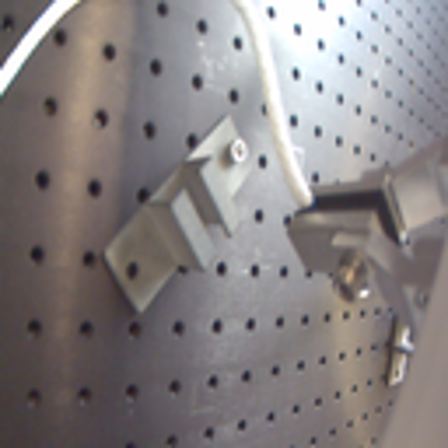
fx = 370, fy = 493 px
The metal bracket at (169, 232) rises 29 mm from the work surface.
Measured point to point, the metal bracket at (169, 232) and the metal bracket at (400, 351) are 265 mm apart.
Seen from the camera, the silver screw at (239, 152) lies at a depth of 206 mm.
